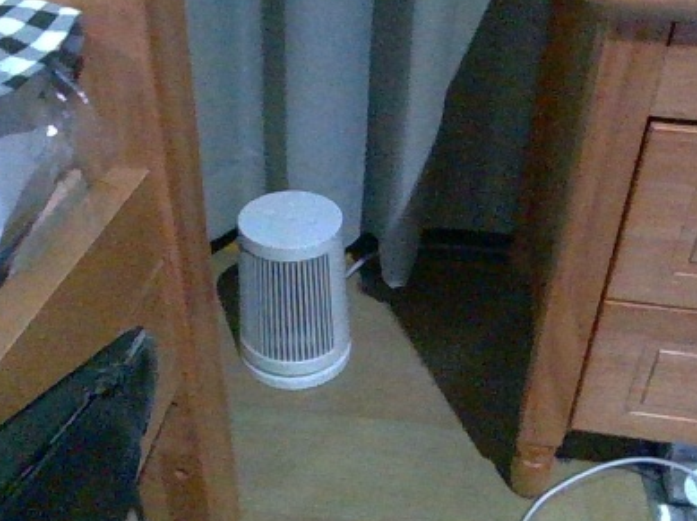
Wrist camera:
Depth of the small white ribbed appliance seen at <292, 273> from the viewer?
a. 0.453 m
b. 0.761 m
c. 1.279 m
b

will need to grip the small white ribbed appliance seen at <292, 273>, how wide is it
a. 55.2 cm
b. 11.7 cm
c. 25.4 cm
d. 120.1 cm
b

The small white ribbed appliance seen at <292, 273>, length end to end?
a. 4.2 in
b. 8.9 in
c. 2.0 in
b

